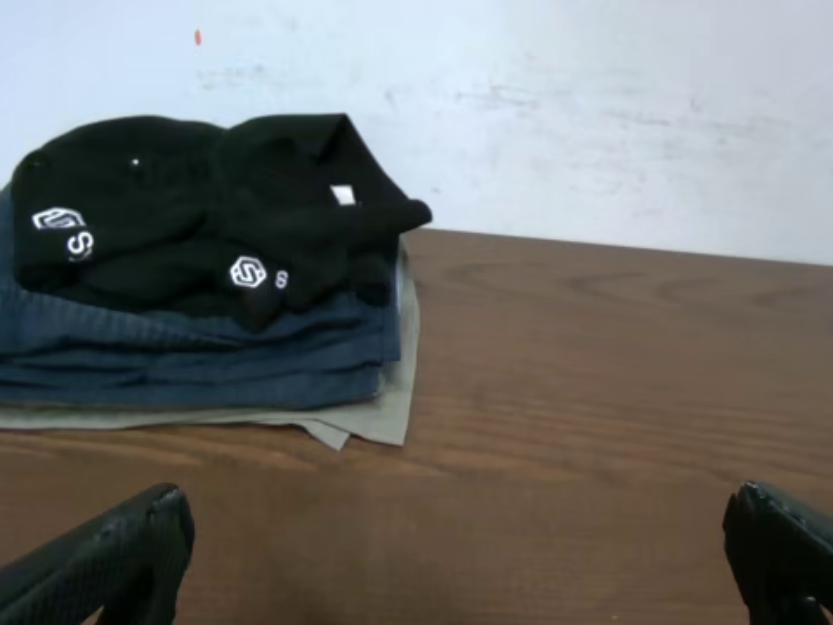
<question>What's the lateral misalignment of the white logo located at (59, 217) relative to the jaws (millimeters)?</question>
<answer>210 mm left</answer>
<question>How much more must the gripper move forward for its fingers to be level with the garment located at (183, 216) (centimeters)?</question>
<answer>approx. 23 cm</answer>
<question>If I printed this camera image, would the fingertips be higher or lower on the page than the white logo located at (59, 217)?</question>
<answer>lower</answer>
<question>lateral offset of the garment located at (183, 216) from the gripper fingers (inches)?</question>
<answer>6 in left</answer>
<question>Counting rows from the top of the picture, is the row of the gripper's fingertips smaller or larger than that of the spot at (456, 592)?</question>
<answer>smaller</answer>
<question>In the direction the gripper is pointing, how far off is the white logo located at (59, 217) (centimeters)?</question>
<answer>approx. 21 cm</answer>
